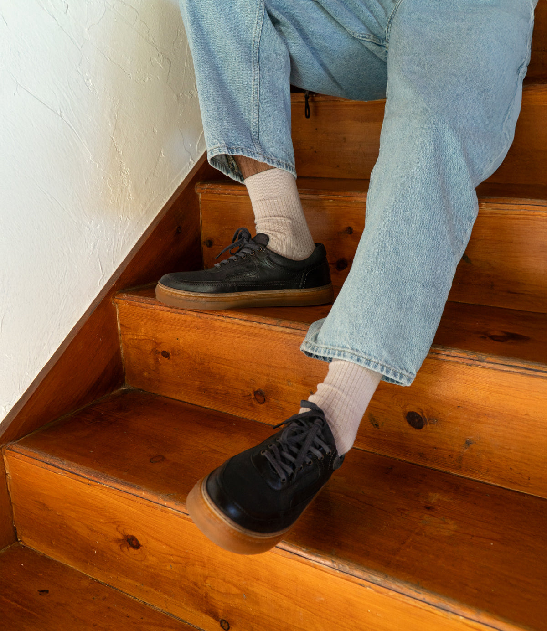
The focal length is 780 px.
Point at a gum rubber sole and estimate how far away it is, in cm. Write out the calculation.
Pixel: (244, 297)
Opposite edges: (157, 297), (333, 297)
Size in the image = 333 - 157 = 176 px
Physical size ≈ 31.9 cm
Depth = focal length × physical size / size in the image = 780 × 31.9 / 176 = 141.4 cm
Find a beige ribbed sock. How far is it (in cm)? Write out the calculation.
Pixel: (346, 400)
Opposite edges: (338, 453), (352, 362)
Size in the image = √((352 - 338)² + (453 - 362)²) = 92 px
Physical size ≈ 13.1 cm
Depth = focal length × physical size / size in the image = 780 × 13.1 / 92 = 111.1 cm
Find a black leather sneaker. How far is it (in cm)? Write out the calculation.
Pixel: (250, 279)
Opposite edges: (156, 287), (330, 272)
Size in the image = √((330 - 156)² + (287 - 272)²) = 175 px
Physical size ≈ 31.7 cm
Depth = focal length × physical size / size in the image = 780 × 31.7 / 175 = 141.3 cm
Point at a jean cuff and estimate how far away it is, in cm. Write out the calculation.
Pixel: (351, 356)
Opposite edges: (304, 339), (411, 381)
Size in the image = √((411 - 304)² + (381 - 339)²) = 115 px
Physical size ≈ 16.1 cm
Depth = focal length × physical size / size in the image = 780 × 16.1 / 115 = 109.2 cm
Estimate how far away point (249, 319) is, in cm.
134.9
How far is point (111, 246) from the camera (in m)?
1.515
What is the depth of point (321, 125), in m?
1.767
